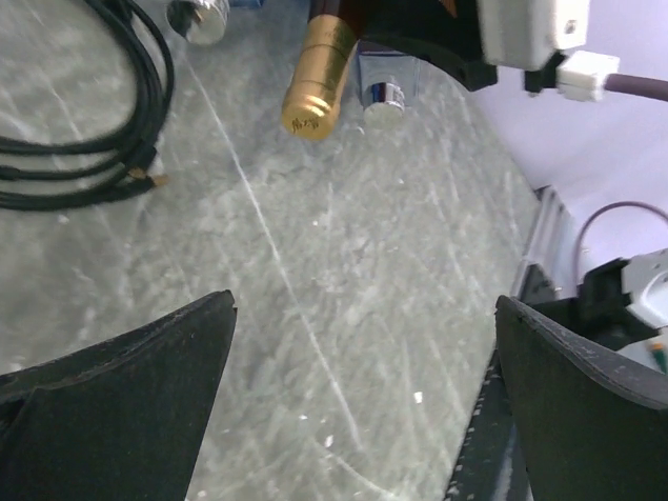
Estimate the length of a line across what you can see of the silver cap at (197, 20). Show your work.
Actual size ≈ 3.7 cm
Opposite edges: (167, 20), (227, 20)
Size in the image = 227 − 167 = 60 px
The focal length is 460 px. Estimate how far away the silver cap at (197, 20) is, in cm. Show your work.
Distance = focal length × actual size ÷ size in the image = 460 × 3.7 ÷ 60 = 28.4 cm
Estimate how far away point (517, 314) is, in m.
0.126
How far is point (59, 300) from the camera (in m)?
0.243
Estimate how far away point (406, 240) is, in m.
0.464
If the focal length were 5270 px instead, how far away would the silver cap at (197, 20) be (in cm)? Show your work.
Distance = focal length × actual size ÷ size in the image = 5270 × 3.7 ÷ 60 = 325.0 cm
